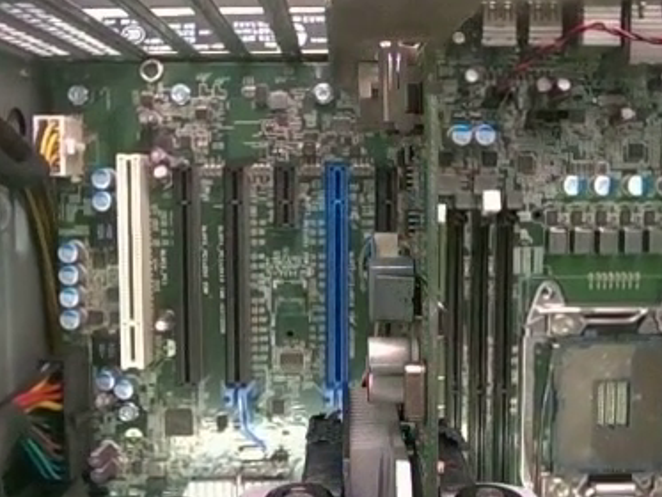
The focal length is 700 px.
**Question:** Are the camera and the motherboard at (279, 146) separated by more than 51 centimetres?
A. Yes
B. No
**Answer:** B. No

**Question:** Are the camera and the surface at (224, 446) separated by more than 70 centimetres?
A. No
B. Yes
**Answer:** A. No

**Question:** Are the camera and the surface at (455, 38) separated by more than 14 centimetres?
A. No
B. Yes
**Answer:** B. Yes

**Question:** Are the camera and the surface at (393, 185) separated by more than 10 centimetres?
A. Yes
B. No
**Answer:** A. Yes

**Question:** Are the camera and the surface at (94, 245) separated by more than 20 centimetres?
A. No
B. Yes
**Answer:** B. Yes

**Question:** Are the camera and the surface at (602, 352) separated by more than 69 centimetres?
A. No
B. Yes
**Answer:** A. No

